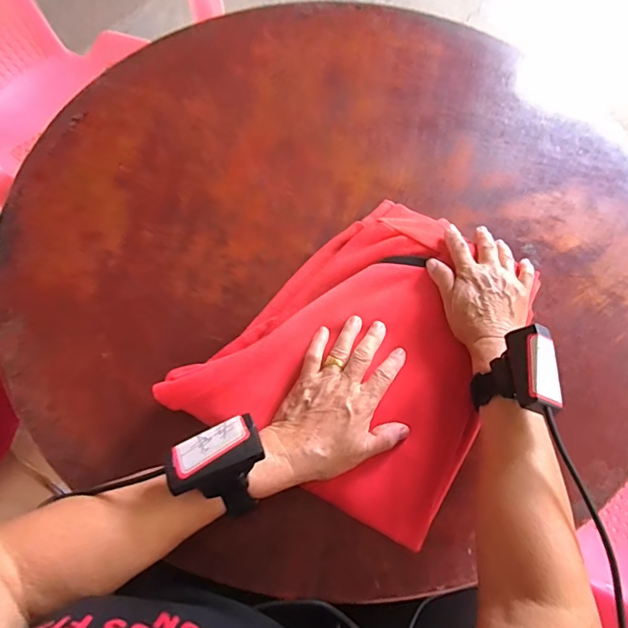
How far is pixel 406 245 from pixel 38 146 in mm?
484

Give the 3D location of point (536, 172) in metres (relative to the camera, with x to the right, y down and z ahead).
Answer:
(0.296, -0.188, 0.572)

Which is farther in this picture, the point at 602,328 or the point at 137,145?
the point at 137,145

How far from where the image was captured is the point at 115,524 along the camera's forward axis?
34.2 cm

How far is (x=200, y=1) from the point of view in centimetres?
75.0

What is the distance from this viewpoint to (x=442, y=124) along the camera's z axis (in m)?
0.61

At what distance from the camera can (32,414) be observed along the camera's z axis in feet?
1.54

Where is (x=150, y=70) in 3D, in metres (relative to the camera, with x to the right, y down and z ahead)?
(-0.227, -0.341, 0.637)

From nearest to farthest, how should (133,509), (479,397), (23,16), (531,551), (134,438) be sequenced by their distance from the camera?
1. (531,551)
2. (133,509)
3. (479,397)
4. (134,438)
5. (23,16)

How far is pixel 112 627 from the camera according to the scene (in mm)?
286

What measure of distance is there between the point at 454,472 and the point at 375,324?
6.16 inches

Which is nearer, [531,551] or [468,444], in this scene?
[531,551]

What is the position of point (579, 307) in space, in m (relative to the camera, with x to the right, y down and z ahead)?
(0.305, -0.007, 0.498)

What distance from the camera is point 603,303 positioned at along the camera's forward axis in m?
0.50

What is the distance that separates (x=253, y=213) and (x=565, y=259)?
0.38 metres

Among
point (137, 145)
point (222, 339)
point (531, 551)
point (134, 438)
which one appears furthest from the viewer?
point (137, 145)

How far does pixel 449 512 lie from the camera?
16.51 inches

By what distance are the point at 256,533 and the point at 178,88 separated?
0.56 metres

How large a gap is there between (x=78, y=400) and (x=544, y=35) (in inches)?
66.75

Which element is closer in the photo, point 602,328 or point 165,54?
point 602,328

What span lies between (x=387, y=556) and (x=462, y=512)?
0.08 metres

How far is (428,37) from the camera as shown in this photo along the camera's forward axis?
2.201 feet

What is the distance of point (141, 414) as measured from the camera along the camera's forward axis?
1.506 ft
